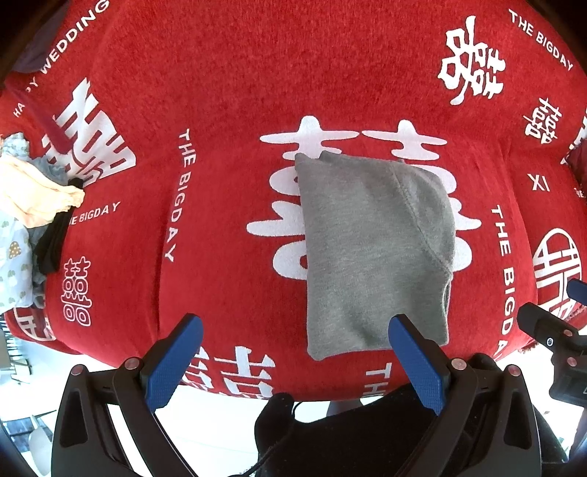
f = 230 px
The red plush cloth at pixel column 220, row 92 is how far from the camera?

about 32.4 centimetres

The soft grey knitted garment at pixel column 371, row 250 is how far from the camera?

about 27.3 centimetres

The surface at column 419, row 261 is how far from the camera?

about 26.2 centimetres

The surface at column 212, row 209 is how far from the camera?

about 39.1 centimetres

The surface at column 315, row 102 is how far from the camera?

about 36.1 centimetres

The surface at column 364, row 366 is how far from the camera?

about 30.3 centimetres

